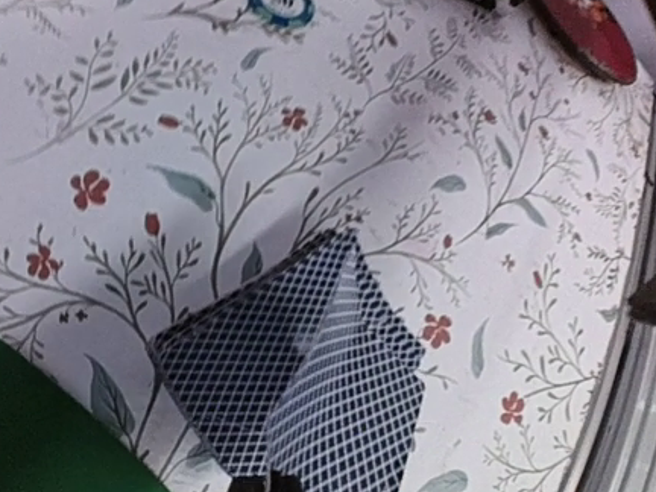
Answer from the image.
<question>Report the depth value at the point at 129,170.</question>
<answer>7.8in.</answer>
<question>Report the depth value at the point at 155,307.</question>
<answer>7.4in.</answer>
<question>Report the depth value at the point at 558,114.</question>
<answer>14.3in.</answer>
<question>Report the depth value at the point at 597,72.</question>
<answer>16.3in.</answer>
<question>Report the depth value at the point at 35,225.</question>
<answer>6.9in.</answer>
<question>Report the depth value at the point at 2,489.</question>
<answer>5.4in.</answer>
